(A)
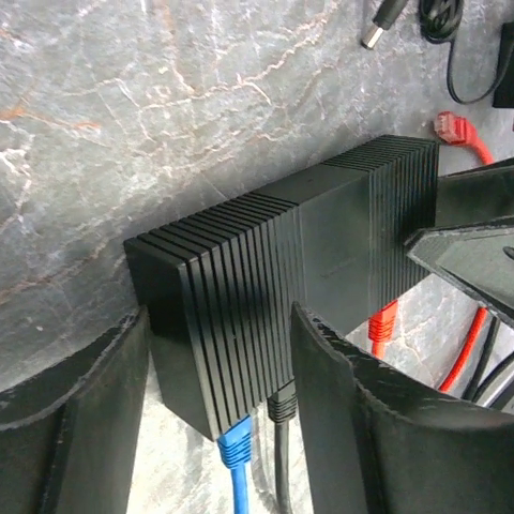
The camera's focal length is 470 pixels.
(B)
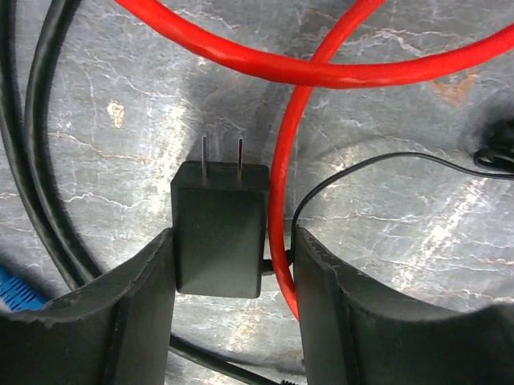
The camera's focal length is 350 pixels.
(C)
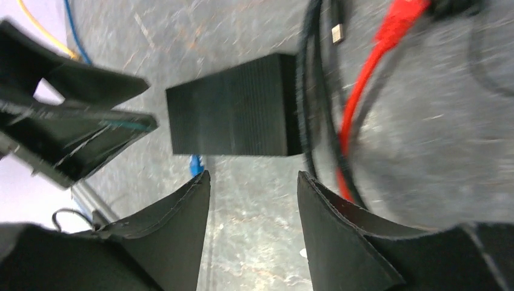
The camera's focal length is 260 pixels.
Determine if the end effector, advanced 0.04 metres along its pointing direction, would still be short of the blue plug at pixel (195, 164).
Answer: Yes.
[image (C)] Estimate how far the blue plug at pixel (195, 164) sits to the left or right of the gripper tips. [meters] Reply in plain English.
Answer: Measured sideways from the fingers, the position of the blue plug at pixel (195, 164) is 0.056 metres to the left.
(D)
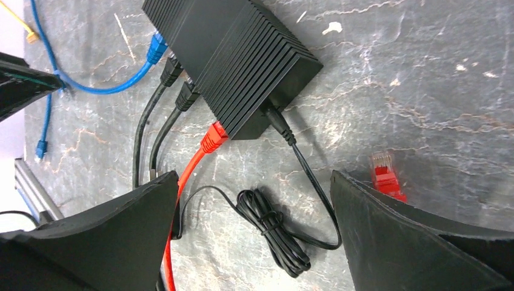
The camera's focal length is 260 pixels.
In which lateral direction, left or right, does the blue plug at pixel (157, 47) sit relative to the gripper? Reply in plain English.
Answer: Measured against the claw, the blue plug at pixel (157, 47) lies left.
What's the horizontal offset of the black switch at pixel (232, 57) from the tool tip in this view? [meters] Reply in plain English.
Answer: Measured left/right from the fingertips, the black switch at pixel (232, 57) sits 0.012 metres to the left.
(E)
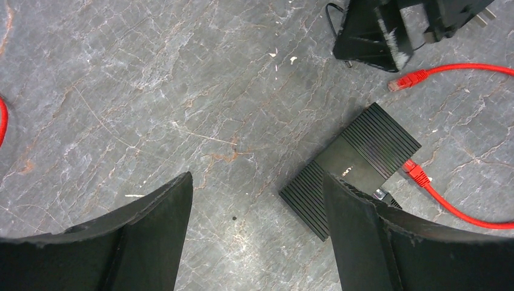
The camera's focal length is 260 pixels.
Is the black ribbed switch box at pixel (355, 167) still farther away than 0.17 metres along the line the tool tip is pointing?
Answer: No.
